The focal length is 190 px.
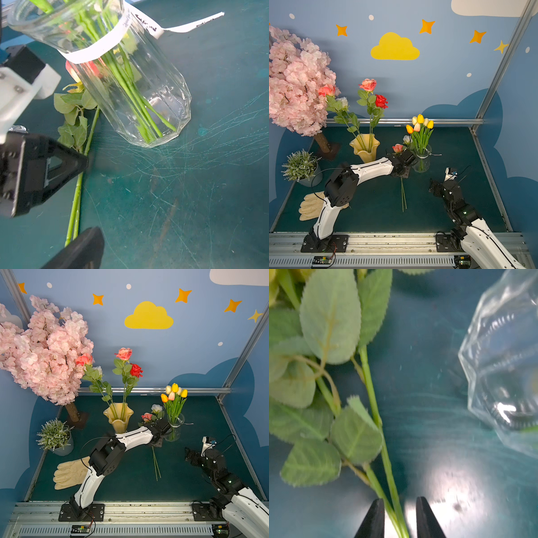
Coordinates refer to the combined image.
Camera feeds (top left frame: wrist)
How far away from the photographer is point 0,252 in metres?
0.333

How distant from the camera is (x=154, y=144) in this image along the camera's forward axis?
0.875 ft

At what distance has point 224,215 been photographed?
19.3cm

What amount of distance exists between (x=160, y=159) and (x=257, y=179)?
12.6cm

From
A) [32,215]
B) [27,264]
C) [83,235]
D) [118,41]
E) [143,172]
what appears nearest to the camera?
[83,235]

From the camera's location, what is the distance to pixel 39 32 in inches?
6.23

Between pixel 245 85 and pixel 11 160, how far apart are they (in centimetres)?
27.4

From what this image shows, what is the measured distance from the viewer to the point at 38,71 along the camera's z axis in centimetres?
24.2

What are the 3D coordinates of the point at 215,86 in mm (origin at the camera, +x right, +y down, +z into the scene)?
(122, -69, 272)

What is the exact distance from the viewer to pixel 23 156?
0.648 feet

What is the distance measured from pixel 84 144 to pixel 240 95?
0.838 ft

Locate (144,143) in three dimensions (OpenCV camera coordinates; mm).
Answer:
(15, 11, 267)

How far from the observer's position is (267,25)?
27.2 centimetres

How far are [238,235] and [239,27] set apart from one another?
0.306 meters

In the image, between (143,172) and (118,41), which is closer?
(118,41)

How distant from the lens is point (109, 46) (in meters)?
0.170

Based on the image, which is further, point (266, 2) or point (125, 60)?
point (266, 2)

